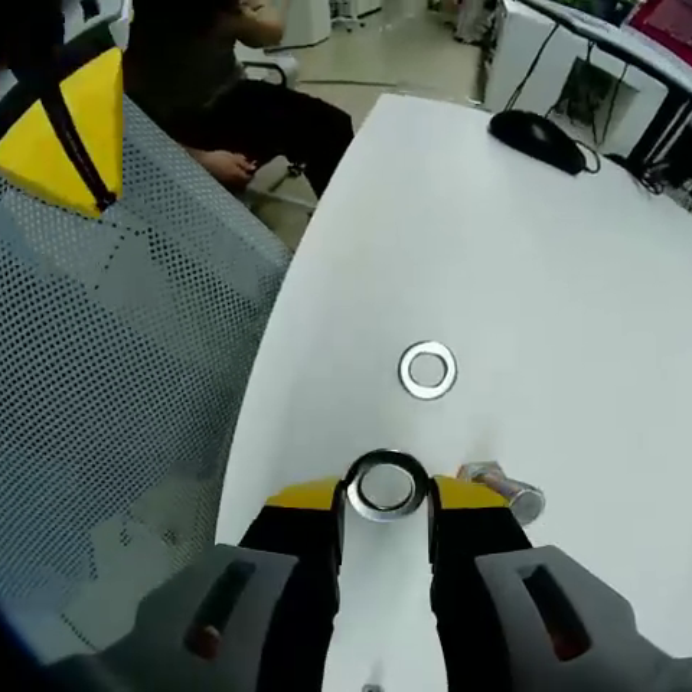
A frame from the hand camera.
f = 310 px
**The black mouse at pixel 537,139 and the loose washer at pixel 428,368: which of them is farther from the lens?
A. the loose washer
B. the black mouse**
B. the black mouse

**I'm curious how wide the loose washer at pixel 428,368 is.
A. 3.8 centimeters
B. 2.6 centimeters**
A. 3.8 centimeters

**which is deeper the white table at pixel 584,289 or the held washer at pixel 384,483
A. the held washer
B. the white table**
B. the white table

